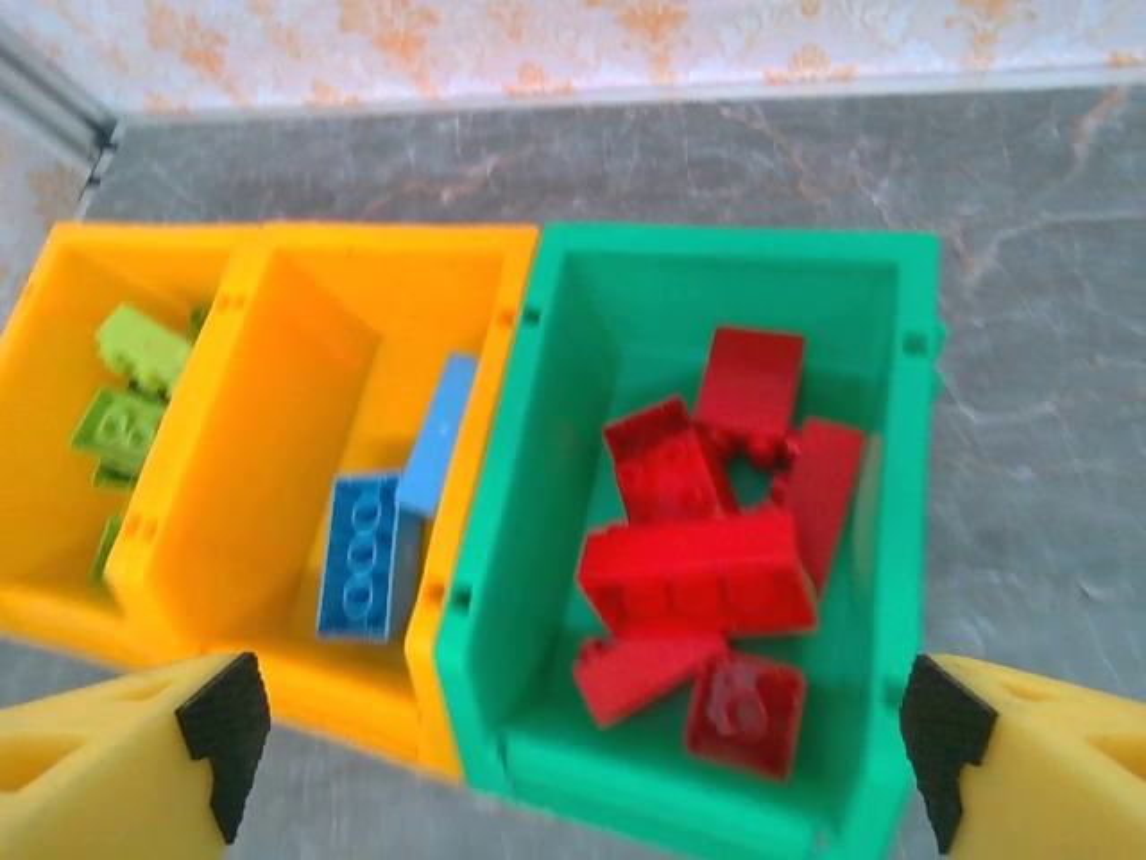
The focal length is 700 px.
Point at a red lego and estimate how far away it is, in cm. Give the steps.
Position in the image: (745, 712)
Edge pixels: (734, 766), (760, 658)
Size in the image = sqrt((760 - 734)^2 + (766 - 658)^2) = 111 px
True size: about 3.2 cm
Depth = focal length * true size / size in the image = 700 * 3.2 / 111 = 20.2 cm
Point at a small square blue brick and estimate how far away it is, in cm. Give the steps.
Position in the image: (423, 479)
Edge pixels: (414, 511), (457, 356)
Size in the image = sqrt((457 - 414)^2 + (511 - 356)^2) = 161 px
True size: about 6.4 cm
Depth = focal length * true size / size in the image = 700 * 6.4 / 161 = 27.8 cm
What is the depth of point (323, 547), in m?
0.304
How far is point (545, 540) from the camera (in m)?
0.236
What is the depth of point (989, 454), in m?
0.243
